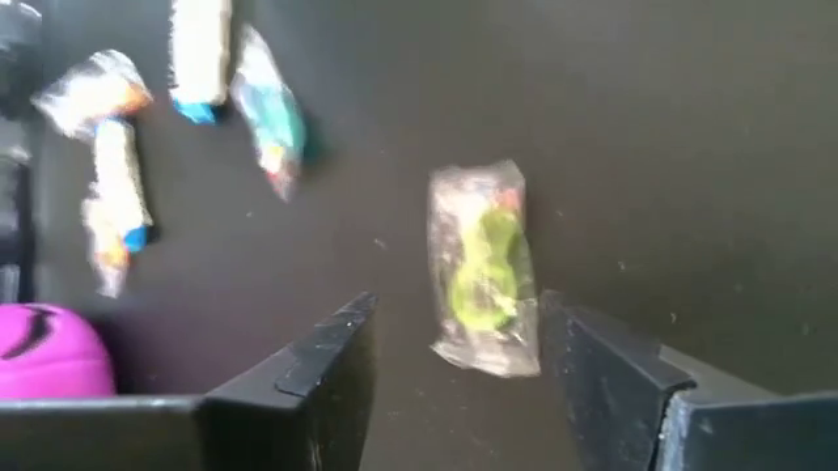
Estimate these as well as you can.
Prompt: gripper has to go right for the green candy? Return a boolean.
Response: true

Prompt: From the fingertips, how far forward (along the gripper axis) is the green candy? (Unit: centimetres) Reply in plain English.
Response: The forward offset of the green candy from the gripper's fingertips along the tool axis is 4.3cm.

